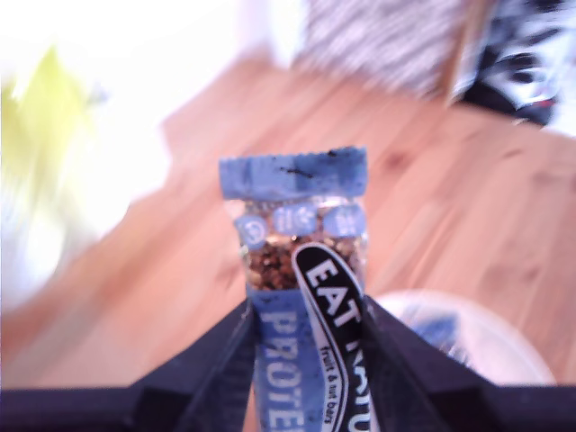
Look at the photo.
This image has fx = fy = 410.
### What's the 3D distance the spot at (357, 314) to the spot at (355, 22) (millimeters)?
753

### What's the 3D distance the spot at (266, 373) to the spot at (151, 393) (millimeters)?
61

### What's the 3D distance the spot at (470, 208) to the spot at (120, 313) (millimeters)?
470

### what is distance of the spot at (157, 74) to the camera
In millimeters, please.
707

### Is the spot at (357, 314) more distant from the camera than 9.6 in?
no

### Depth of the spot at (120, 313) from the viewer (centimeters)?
52.8

